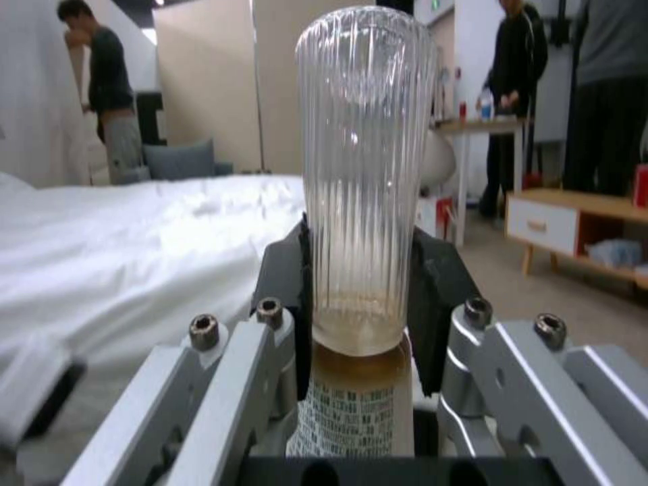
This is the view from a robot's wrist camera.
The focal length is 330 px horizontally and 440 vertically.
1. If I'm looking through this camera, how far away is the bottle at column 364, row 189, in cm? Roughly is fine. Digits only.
10
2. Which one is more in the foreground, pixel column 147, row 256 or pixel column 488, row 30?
pixel column 147, row 256
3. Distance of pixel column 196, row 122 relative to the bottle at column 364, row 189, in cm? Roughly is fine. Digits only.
392
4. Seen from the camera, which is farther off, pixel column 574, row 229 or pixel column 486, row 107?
pixel column 486, row 107
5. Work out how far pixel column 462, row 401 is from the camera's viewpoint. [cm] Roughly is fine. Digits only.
9
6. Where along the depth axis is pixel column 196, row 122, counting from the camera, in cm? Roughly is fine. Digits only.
362
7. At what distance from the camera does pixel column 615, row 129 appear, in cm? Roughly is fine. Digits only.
210
